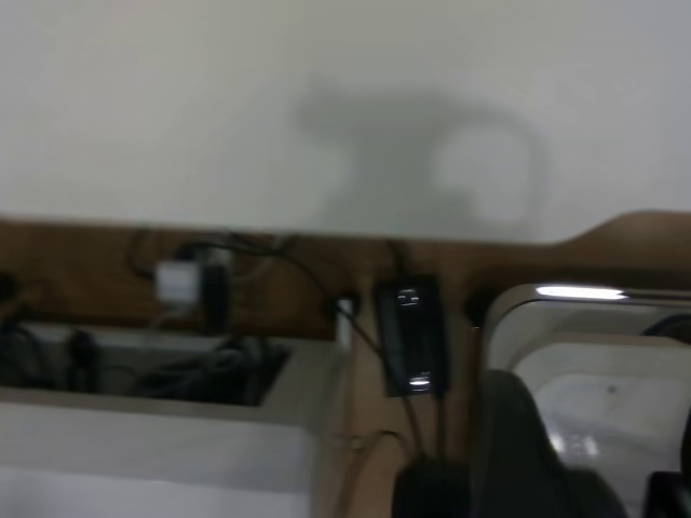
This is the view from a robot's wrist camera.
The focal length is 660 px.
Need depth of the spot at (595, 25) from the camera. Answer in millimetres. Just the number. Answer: 389
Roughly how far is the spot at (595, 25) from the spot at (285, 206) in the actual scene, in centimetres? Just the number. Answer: 21.6
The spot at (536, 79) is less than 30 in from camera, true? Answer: Yes.
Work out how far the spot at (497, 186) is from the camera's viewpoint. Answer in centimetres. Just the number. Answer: 41.5
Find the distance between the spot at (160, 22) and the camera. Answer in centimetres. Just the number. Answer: 42.2
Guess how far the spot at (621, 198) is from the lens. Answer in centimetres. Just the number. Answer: 40.6
